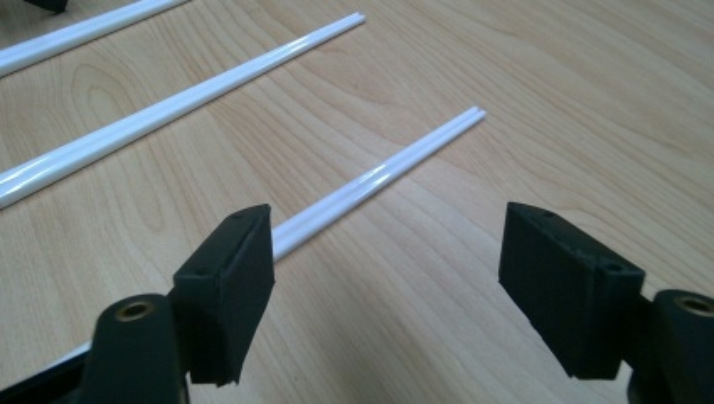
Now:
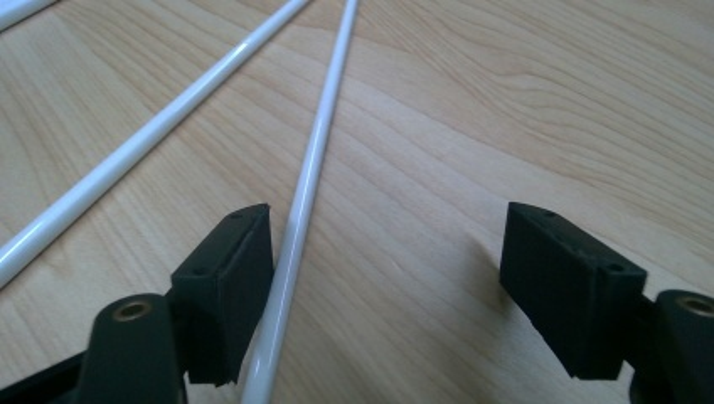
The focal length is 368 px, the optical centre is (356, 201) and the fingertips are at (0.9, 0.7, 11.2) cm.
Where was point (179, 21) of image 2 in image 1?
[299, 126]
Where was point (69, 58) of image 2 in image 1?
[217, 149]
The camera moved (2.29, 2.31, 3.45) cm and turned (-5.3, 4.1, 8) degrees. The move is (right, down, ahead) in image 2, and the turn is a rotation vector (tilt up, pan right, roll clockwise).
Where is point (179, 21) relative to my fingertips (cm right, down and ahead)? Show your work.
Match in image 1: (299, 126)
Lens distortion: small
Without the rotation = (299, 126) rotated by (5.3, -4.1, -8) degrees = (257, 99)
Parallax in x = 257 - 179 = 78 px
Pixels from centre = 257 - 356 = -99 px
Depth = (focal length * move right - pixels from centre * move ahead) / parallax = (368 * 2.29 - (-99) * 3.45) / 78 = (842.72 - (-341.55)) / 78 = 1184.27 / 78 = 15.2 cm
Right of the camera ~ -7.4 cm
Down from the camera ~ -7.5 cm
Offset = (right, down, depth) - fingertips = (-7.4, -7.5, 15.2) - (0.9, 0.7, 11.2) = (-8.3, -8.2, 4.0) cm
Between the fingers? no
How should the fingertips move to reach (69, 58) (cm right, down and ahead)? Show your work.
Match in image 1: (217, 149)
Lens distortion: small
Without the rotation = (217, 149) rotated by (5.3, -4.1, -8) degrees = (175, 134)
Parallax in x = 175 - 69 = 106 px
Pixels from centre = 175 - 356 = -181 px
Depth = (focal length * move right - pixels from centre * move ahead) / parallax = (368 * 2.29 - (-181) * 3.45) / 106 = (842.72 - (-624.45)) / 106 = 1467.17 / 106 = 13.8 cm
Right of the camera ~ -10.9 cm
Down from the camera ~ -5.5 cm
Offset = (right, down, depth) - fingertips = (-10.9, -5.5, 13.8) - (0.9, 0.7, 11.2) = (-11.8, -6.2, 2.6) cm
Between the fingers? no
